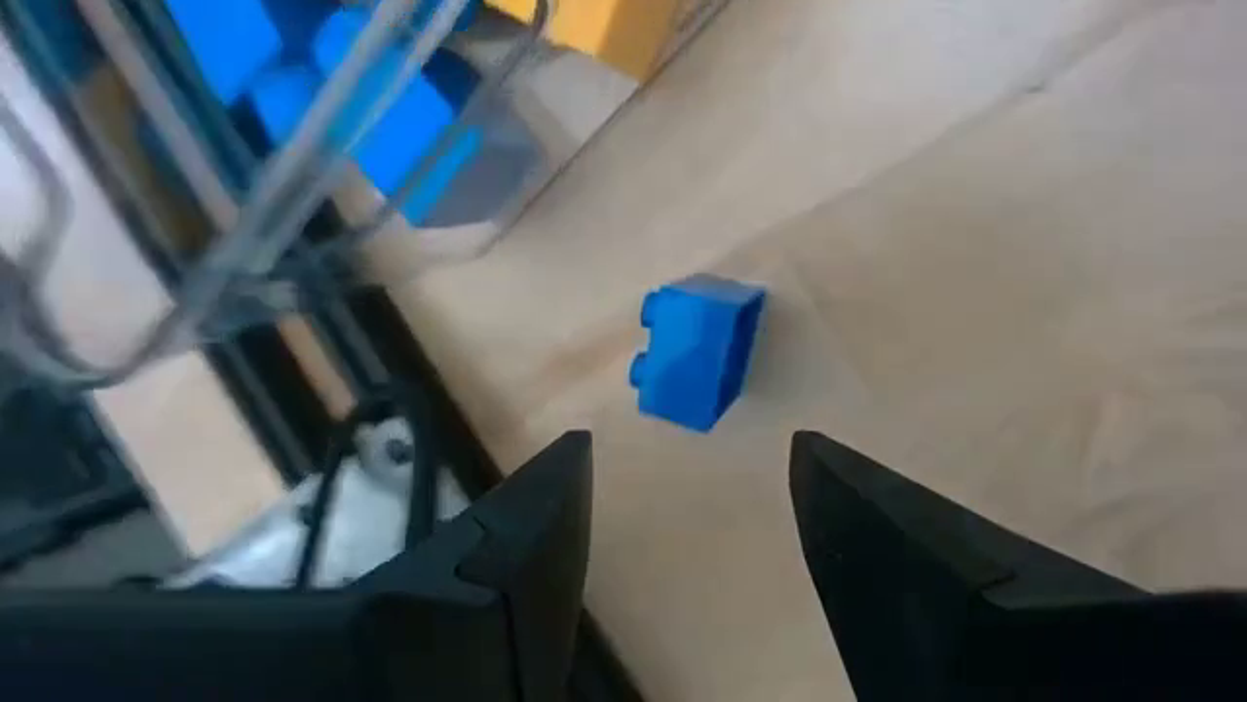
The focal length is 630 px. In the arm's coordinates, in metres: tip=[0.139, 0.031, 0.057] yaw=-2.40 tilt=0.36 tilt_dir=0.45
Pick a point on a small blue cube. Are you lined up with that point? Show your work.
Small blue cube: pixel (700, 351)
Going straight down, the gripper lands at: (745, 381)
Gap right in the picture ~ -0.008 m
Gap up in the picture ~ 0.010 m
Picture right, in the arm's axes = (cos(yaw), sin(yaw)) = (cos(-2.40), sin(-2.40)) = (-0.737, -0.675)
Picture up, in the arm's axes = (-sin(yaw), cos(yaw)) = (0.675, -0.737)
Move = gap right * picture right + gap up * picture up = -0.008 * (-0.737, -0.675) + 0.010 * (0.675, -0.737) = (0.013, -0.002) m
New position = tip + move = (0.139, 0.031) + (0.013, -0.002) = (0.152, 0.029) m
Length of the move = sqrt(0.013**2 + (-0.002)**2) = 0.013 m
Lined up (within 0.02 m)? 0.013 < 0.02, so yes
